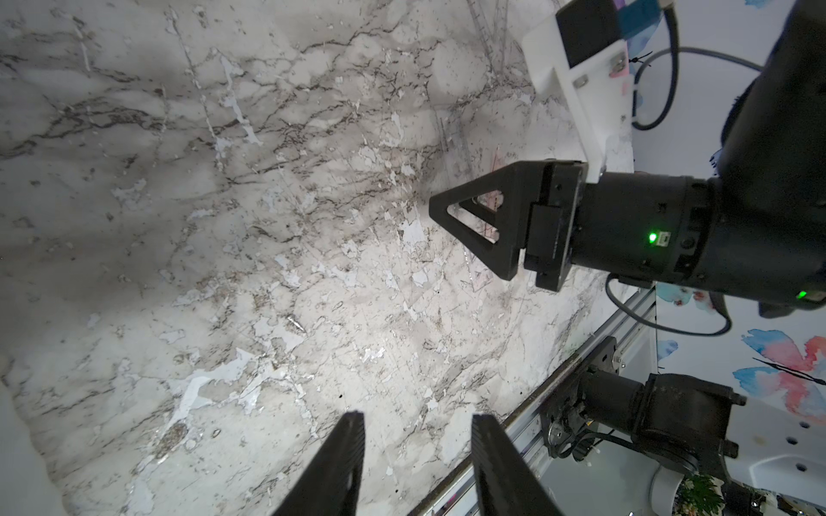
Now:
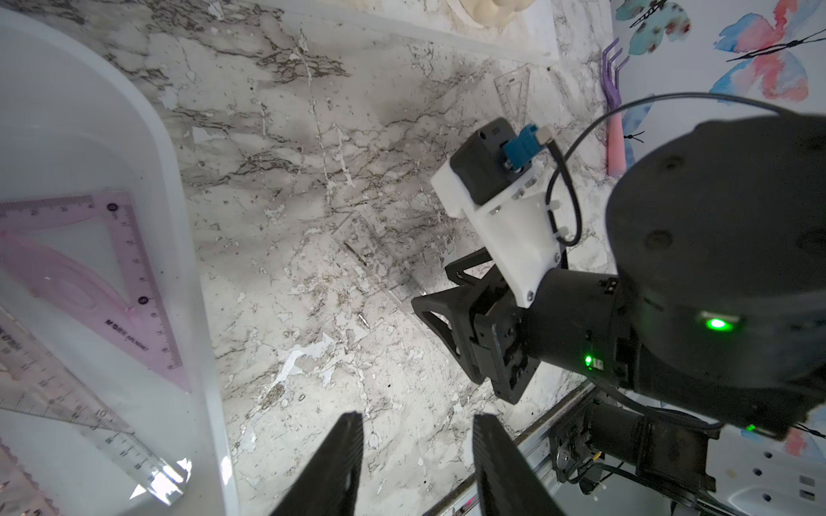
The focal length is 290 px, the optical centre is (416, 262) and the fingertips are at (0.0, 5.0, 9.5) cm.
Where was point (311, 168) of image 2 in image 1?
[184, 120]
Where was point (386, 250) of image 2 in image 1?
[320, 230]
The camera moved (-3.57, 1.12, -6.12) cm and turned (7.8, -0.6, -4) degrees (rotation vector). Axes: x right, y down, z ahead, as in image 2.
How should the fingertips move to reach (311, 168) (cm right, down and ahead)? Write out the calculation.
Same point in image 1: (184, 120)
Lens distortion: small
With the camera's turn undone = (184, 120) rotated by (-7.8, 0.6, 4) degrees = (210, 153)
Disparity in x = 210 - 311 = -101 px
Pixels from centre = 210 - 416 = -206 px
Depth = (focal length × move right - pixels from centre × move ahead) / disparity = (290 × (-3.57) - (-206) × (-6.12)) / (-101) = (-1035.3 - 1260.72) / (-101) = -2296.02 / (-101) = 22.7 cm
Right of the camera ≈ -8.3 cm
Down from the camera ≈ -7.0 cm
From the fingertips = (right, down, depth) - fingertips = (-8.3, -7.0, 22.7) - (0.0, 5.0, 9.5) = (-8.3, -12.0, 13.2) cm
If I closed now, would that point be between the fingertips? no
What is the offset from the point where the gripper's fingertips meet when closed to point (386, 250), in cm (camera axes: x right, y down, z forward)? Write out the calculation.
Same point in image 1: (320, 230)
Lens distortion: small
With the camera's turn undone = (320, 230) rotated by (-7.8, 0.6, 4) degrees = (325, 263)
Disparity in x = 325 - 386 = -61 px
Pixels from centre = 325 - 416 = -91 px
Depth = (focal length × move right - pixels from centre × move ahead) / disparity = (290 × (-3.57) - (-91) × (-6.12)) / (-61) = (-1035.3 - 556.92) / (-61) = -1592.22 / (-61) = 26.1 cm
Right of the camera = (x - centre x) × depth / focal length = (386 - 416) × 26.1 / 290 = -2.7 cm
Down from the camera = (y - centre y) × depth / focal length = (250 - 262) × 26.1 / 290 = -1.1 cm
From the fingertips = (right, down, depth) - fingertips = (-2.7, -1.1, 26.1) - (0.0, 5.0, 9.5) = (-2.7, -6.1, 16.6) cm
If I closed now, would that point be between the fingertips? no
